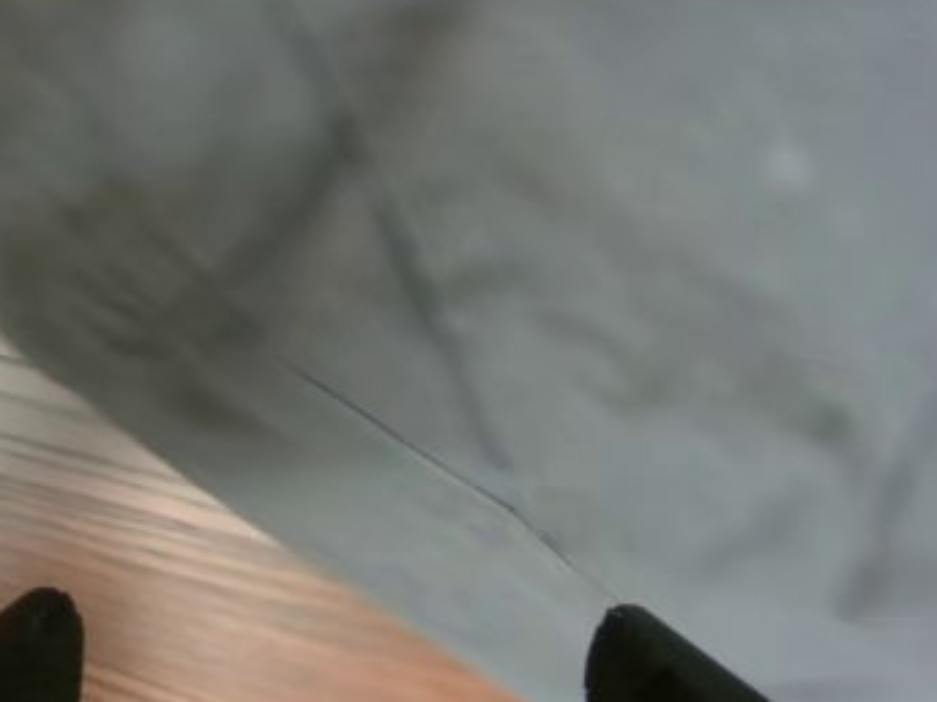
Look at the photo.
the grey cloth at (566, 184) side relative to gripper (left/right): Right
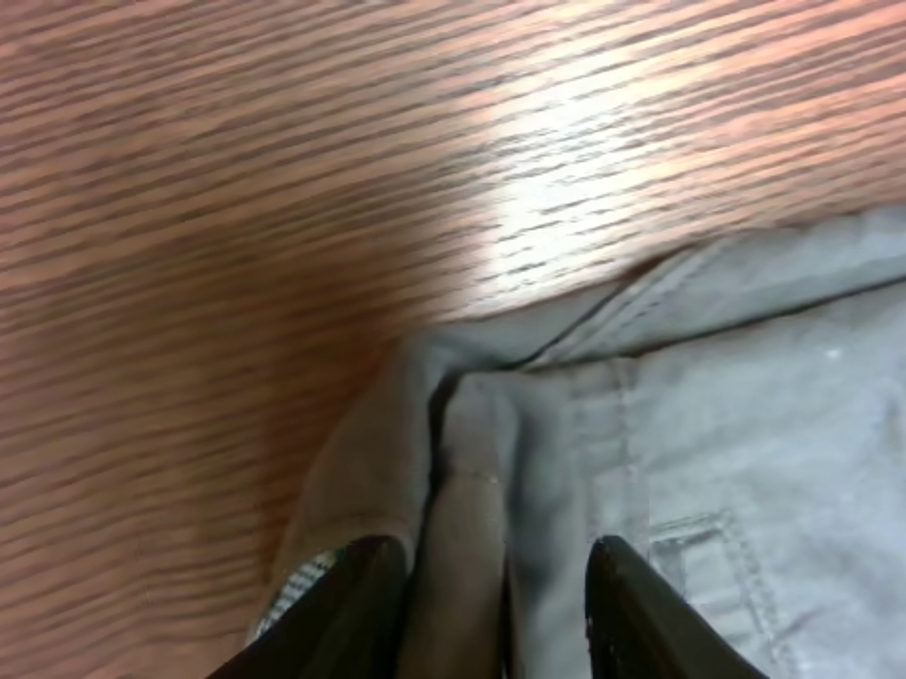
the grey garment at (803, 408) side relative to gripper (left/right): Right
